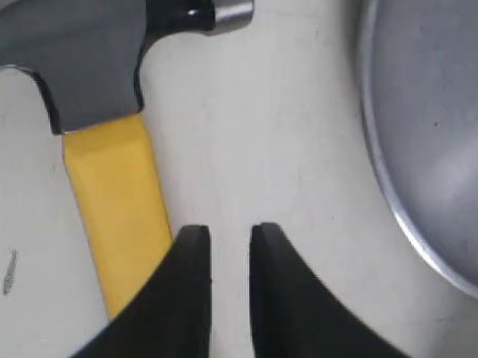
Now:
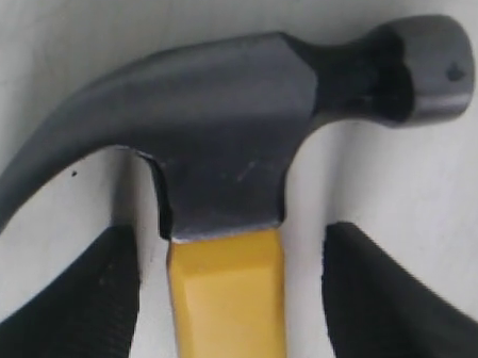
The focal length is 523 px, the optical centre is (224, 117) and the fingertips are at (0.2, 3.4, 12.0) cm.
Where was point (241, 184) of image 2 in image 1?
[105, 82]
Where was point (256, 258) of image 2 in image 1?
[127, 136]
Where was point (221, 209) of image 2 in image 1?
[94, 102]
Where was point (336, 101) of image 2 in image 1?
[164, 20]
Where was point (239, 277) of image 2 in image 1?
[117, 152]
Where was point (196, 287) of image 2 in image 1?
[86, 164]
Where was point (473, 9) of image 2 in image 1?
out of view
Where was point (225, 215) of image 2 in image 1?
[98, 107]
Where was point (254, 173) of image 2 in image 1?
[113, 72]
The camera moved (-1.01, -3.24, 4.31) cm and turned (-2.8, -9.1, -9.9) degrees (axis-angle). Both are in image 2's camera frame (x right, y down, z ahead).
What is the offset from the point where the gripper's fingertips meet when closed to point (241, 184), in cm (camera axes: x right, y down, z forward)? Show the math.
Same point in image 1: (105, 82)
Lens distortion: small
Corrected for the turn = (105, 82) rotated by (2.8, 9.1, 9.9) degrees = (199, 45)
Shift in y = 45 - 184 = -139 px
Pixels from centre = 45 - 117 = -72 px
Depth = (focal length × move down - pixels from centre × move ahead) / shift = (523 × (-3.24) - (-72) × 4.31) / (-139) = (-1694.52 - (-310.32)) / (-139) = -1384.2 / (-139) = 10.0 cm
Right of the camera = (x - centre x) × depth / focal length = (241 - 224) × 10.0 / 523 = 0.3 cm
Down from the camera = (y - centre y) × depth / focal length = (184 - 117) × 10.0 / 523 = 1.3 cm
From the fingertips = (right, down, depth) - fingertips = (0.3, 1.3, 10.0) - (0.2, 3.4, 12.0) = (0.1, -2.1, -2.0) cm
Would the fingertips close on that exact spot? no
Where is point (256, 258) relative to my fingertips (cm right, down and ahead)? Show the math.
Same point in image 1: (127, 136)
Lens distortion: small
Corrected for the turn = (127, 136) rotated by (2.8, 9.1, 9.9) degrees = (211, 101)
Shift in y = 101 - 258 = -157 px
Pixels from centre = 101 - 117 = -16 px
Depth = (focal length × move down - pixels from centre × move ahead) / shift = (523 × (-3.24) - (-16) × 4.31) / (-157) = (-1694.52 - (-68.96)) / (-157) = -1625.56 / (-157) = 10.4 cm
Right of the camera = (x - centre x) × depth / focal length = (256 - 224) × 10.4 / 523 = 0.6 cm
Down from the camera = (y - centre y) × depth / focal length = (258 - 117) × 10.4 / 523 = 2.8 cm
From the fingertips = (right, down, depth) - fingertips = (0.6, 2.8, 10.4) - (0.2, 3.4, 12.0) = (0.4, -0.6, -1.6) cm
Would the fingertips close on that exact spot? maybe
